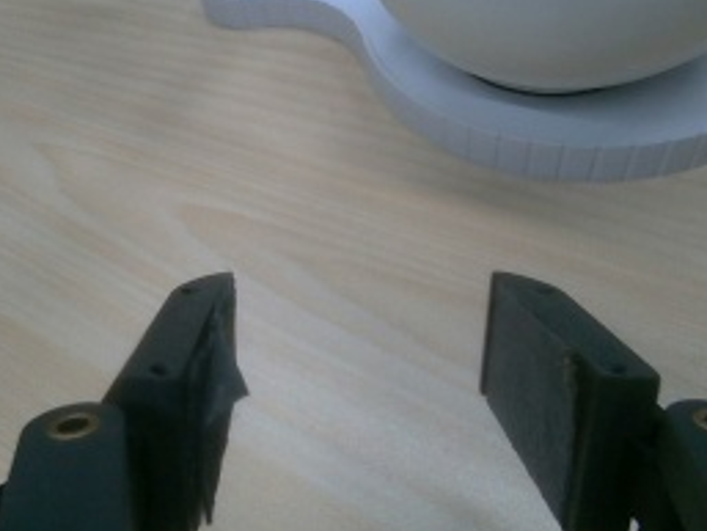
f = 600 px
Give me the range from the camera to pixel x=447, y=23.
175 mm.
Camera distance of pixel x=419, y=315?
183 mm.
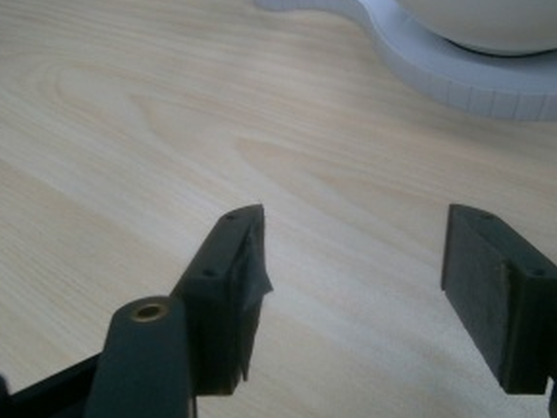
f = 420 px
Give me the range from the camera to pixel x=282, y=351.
153 mm.
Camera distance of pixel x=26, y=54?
311 mm.
